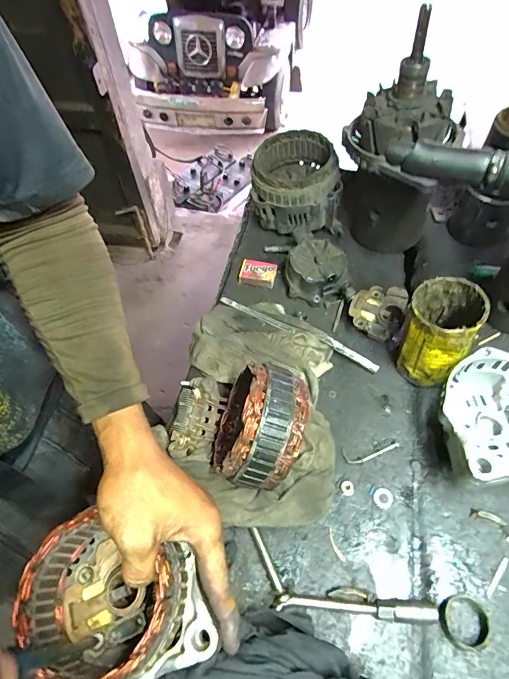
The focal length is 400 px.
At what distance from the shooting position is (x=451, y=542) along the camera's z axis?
387 millimetres

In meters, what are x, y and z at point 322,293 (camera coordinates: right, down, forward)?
(0.095, -0.065, 0.564)

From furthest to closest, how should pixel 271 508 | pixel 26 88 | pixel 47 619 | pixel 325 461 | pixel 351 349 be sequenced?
pixel 351 349
pixel 325 461
pixel 271 508
pixel 47 619
pixel 26 88

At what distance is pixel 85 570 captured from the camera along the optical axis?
0.35m

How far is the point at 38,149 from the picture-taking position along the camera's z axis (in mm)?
278

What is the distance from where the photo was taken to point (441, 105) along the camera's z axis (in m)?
0.48

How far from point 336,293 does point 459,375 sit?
20.3cm

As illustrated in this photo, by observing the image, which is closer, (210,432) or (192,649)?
(192,649)

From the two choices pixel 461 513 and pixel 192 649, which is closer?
pixel 192 649

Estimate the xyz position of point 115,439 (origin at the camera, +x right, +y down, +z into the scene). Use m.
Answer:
(-0.105, 0.075, 0.304)

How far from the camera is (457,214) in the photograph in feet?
2.01

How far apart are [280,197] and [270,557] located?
1.546 ft

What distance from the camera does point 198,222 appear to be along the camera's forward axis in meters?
2.04

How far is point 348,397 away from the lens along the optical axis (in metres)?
0.48

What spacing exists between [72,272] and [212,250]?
165.0 centimetres

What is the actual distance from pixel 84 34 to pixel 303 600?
1.50m

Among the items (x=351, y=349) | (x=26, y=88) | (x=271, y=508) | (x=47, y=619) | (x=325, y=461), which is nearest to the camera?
(x=26, y=88)

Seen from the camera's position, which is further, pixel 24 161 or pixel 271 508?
pixel 271 508

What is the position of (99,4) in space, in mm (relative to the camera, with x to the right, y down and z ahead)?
(-468, -1011, 1212)

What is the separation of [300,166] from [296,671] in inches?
26.56

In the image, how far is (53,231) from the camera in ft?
1.08

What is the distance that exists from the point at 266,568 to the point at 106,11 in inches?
62.66

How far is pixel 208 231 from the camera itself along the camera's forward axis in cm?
201.3
